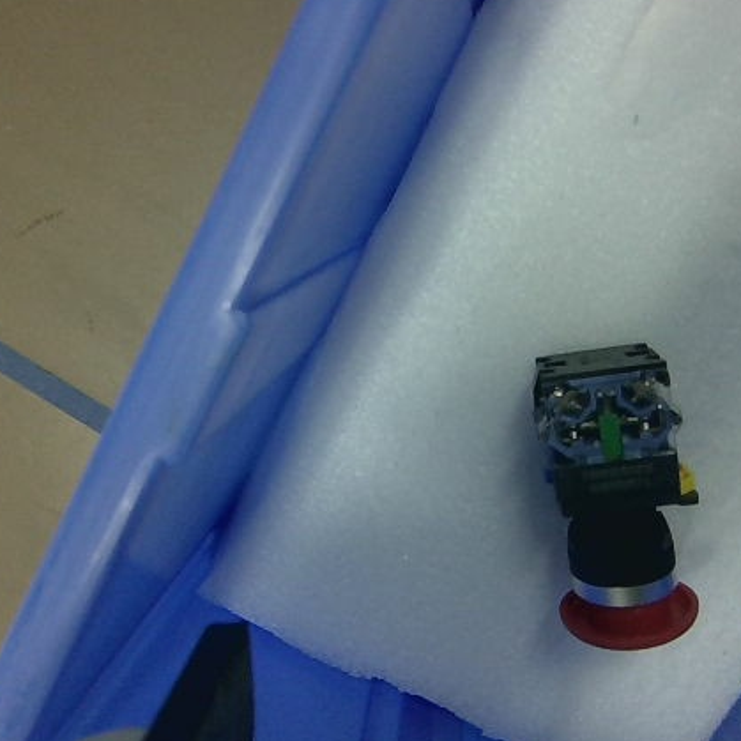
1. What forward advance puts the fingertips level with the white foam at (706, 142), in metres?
The white foam at (706, 142) is 0.078 m ahead.
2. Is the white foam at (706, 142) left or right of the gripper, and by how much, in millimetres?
63 mm to the right or so.
